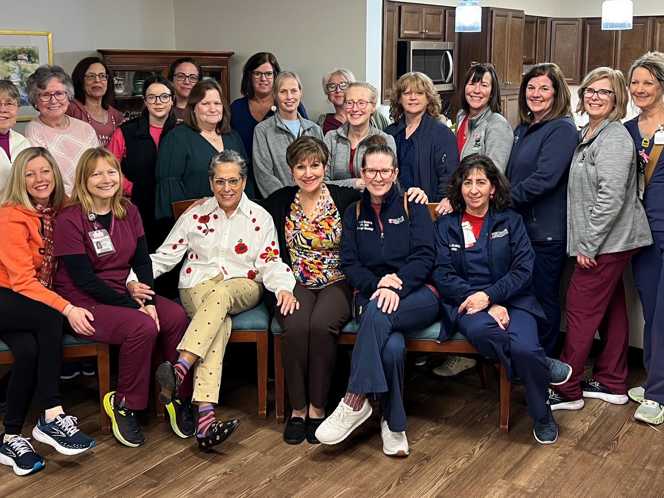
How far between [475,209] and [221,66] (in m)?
3.20

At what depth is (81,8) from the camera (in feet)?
18.0

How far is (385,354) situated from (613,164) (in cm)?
122

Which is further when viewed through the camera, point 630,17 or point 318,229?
point 630,17

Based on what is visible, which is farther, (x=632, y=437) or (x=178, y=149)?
(x=178, y=149)

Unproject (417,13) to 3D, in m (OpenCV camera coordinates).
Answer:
(0.66, -1.82, 5.77)

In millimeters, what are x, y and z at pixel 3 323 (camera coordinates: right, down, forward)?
(-1275, 288, 2955)

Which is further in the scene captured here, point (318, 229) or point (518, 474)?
point (318, 229)

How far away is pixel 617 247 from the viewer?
10.3 ft

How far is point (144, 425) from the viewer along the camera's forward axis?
3254mm

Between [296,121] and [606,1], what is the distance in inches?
124

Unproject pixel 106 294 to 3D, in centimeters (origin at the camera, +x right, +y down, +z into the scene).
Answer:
(-92, 19, 309)

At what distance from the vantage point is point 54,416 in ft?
9.78

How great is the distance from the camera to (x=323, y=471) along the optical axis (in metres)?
2.83

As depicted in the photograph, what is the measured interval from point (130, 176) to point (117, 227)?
2.20 feet

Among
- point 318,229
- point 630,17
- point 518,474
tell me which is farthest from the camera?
point 630,17

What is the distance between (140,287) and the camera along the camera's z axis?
3.18 metres

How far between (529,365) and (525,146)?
3.35ft

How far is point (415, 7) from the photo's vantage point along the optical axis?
5732mm

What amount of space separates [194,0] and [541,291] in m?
3.99

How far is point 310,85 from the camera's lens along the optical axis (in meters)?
5.52

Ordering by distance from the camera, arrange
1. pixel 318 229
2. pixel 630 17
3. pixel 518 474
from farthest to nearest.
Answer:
pixel 630 17, pixel 318 229, pixel 518 474

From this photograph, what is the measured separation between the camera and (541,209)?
3.31 m
